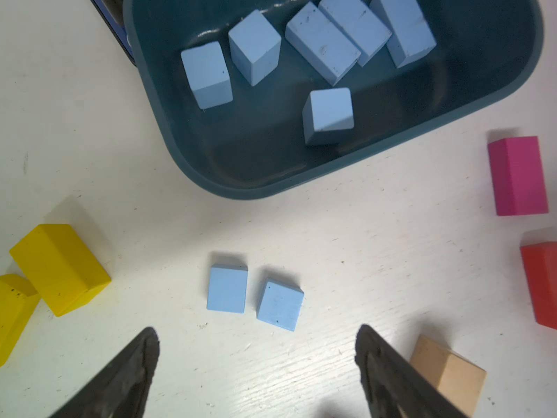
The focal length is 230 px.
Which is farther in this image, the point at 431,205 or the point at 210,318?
the point at 431,205

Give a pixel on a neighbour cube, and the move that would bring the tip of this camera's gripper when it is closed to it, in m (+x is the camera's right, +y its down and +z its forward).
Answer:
[280,304], offset (0.009, 0.019, 0.084)

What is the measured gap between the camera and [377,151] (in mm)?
141

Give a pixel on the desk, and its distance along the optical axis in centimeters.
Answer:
[344,235], 20.3 centimeters

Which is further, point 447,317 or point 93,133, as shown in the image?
point 447,317

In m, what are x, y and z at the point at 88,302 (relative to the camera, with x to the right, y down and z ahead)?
(-0.154, 0.071, 0.178)

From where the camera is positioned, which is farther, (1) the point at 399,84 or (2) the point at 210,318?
(1) the point at 399,84

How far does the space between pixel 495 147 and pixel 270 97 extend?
0.644ft

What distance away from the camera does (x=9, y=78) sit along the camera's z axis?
0.595 feet

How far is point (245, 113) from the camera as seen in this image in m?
0.198

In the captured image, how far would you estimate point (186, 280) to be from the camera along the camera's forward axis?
187 mm

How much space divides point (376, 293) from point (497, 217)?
0.402ft

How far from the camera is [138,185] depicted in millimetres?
188

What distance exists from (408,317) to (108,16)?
34.6cm

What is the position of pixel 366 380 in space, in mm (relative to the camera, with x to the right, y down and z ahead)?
(33, 61, 93)

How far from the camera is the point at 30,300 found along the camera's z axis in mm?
164

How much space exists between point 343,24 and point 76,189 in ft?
0.849

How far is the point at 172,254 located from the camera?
7.36 inches

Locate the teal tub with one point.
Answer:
(239,181)

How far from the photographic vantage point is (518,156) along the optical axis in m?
0.208
